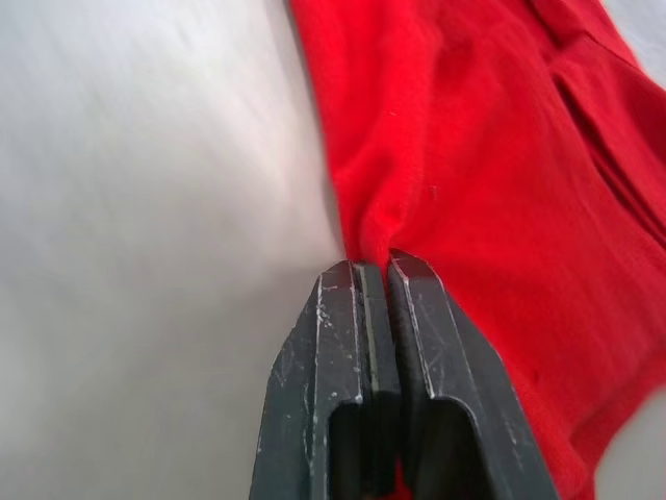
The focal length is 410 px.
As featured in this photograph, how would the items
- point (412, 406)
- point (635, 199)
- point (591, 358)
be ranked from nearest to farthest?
point (412, 406), point (591, 358), point (635, 199)

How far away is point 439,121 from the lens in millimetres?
118

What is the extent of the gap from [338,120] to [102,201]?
5.8 cm

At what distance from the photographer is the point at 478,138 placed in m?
0.122

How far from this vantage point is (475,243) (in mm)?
110

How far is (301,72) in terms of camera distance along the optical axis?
0.380ft

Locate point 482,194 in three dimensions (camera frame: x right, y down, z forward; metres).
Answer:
(0.043, -0.016, 0.119)

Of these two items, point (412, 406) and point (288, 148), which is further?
point (288, 148)

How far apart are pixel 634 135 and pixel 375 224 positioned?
123 mm

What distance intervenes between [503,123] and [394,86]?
41 mm

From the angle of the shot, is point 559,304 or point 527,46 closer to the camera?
point 559,304

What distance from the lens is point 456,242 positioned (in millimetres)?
108

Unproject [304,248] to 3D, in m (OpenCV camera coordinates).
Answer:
(-0.007, 0.000, 0.103)

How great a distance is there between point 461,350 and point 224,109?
3.21 inches

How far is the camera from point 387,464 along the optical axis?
64 mm

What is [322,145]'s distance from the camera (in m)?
0.104

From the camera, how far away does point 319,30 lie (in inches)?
4.42

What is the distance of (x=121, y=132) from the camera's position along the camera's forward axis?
92 mm

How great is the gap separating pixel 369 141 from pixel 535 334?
0.215 ft

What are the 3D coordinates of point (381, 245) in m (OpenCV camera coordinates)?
(0.010, -0.001, 0.089)

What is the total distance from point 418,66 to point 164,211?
80 mm

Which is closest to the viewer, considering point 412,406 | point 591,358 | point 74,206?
point 412,406

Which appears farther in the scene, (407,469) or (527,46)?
(527,46)
